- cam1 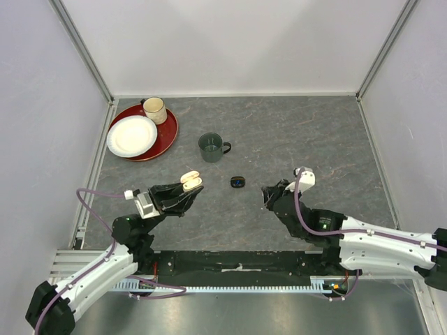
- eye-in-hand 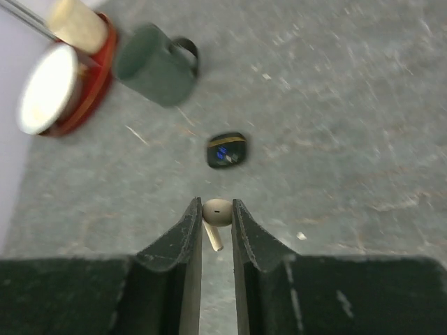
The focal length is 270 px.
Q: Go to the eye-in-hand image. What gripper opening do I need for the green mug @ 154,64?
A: 11.5 cm
